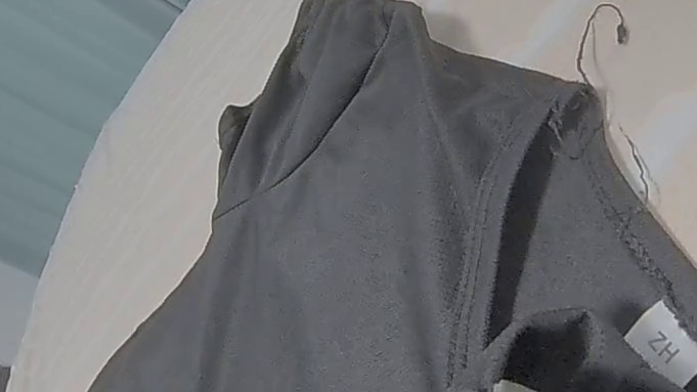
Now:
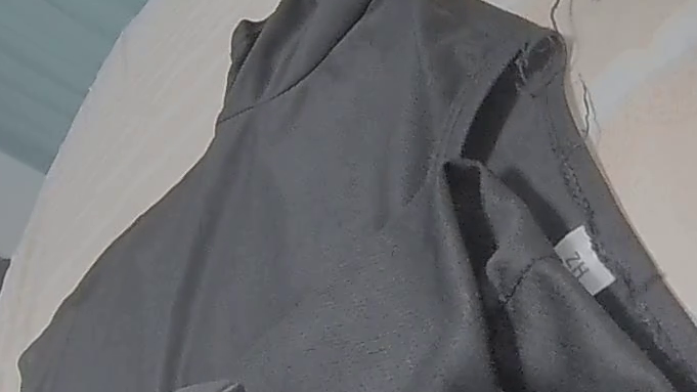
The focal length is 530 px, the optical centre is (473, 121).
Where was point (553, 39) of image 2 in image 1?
[584, 93]
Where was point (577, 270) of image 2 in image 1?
[664, 353]
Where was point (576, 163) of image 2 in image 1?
[639, 229]
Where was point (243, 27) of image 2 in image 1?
[229, 113]
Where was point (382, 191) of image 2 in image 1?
[413, 284]
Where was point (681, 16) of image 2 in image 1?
out of view
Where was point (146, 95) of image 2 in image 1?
[134, 191]
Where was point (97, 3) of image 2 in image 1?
[75, 99]
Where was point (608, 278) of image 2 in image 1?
out of view
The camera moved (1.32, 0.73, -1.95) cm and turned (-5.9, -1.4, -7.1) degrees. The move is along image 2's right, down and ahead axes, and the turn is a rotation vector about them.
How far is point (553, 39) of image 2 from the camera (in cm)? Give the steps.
In image 1: (584, 93)
Lens distortion: small
Without the rotation = (584, 93) rotated by (5.9, 1.4, 7.1) degrees = (605, 53)
Shift in x = 605 - 553 = 52 px
Pixels from centre = 605 - 473 = 132 px
Depth = (focal length × move right - pixels from centre × move ahead) / shift = (530 × 1.32 - 132 × (-1.95)) / 52 = (699.6 - (-257.4)) / 52 = 957 / 52 = 18.4 cm
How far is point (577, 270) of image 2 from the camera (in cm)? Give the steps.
In image 1: (664, 353)
Lens distortion: too large to triangulate
Depth ≈ 13.3 cm
